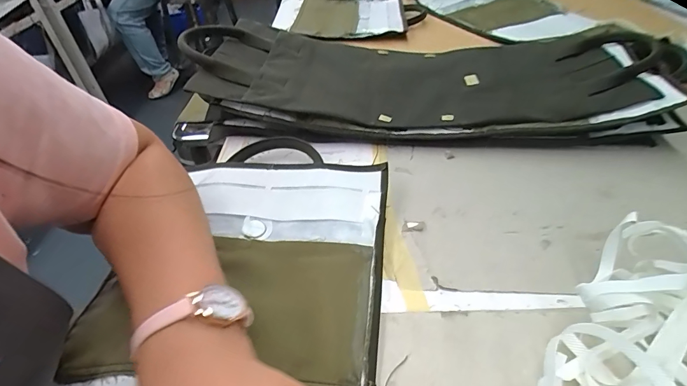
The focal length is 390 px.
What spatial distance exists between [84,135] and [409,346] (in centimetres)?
26.3

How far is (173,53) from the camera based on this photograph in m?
2.51

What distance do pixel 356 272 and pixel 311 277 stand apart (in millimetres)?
37

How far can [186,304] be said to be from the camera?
21.8 centimetres

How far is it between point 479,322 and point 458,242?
0.08m

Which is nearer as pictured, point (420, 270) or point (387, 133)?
point (420, 270)

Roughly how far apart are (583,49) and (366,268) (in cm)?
47.1

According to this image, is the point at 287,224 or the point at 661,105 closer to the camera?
the point at 287,224

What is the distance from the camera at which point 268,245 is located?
0.34m

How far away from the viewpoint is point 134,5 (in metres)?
2.26

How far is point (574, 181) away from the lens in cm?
39.6

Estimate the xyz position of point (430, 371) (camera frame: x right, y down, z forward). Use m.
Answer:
(0.058, 0.119, 0.252)

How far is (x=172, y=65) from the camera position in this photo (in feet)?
8.00

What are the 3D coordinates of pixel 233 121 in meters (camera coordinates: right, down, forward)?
(-0.131, -0.084, 0.468)

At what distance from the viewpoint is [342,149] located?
459mm

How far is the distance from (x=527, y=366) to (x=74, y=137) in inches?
13.18

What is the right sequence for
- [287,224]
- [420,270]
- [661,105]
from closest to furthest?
[420,270], [287,224], [661,105]

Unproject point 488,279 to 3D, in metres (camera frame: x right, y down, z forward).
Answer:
(0.117, 0.071, 0.308)

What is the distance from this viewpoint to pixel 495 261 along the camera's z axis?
322mm

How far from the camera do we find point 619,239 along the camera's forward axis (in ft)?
0.85

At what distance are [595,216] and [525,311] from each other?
5.47 inches

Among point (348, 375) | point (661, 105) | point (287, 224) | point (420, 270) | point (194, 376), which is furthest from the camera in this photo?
point (661, 105)

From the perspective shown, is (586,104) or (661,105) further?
(586,104)
